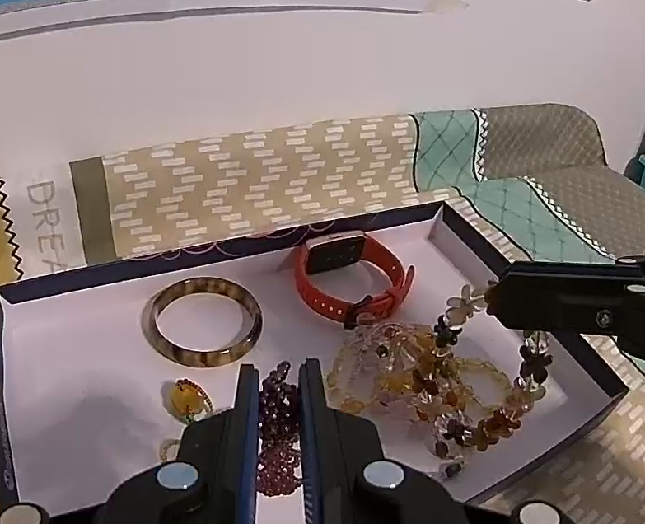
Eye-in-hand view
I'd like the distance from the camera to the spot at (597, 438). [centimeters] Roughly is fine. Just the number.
24

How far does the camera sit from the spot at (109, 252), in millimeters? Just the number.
334

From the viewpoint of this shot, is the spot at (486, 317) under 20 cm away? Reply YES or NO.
NO

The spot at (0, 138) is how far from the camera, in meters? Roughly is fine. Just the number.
0.27

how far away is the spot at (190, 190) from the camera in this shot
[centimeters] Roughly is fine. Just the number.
35

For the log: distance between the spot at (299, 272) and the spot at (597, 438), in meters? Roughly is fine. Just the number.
0.20

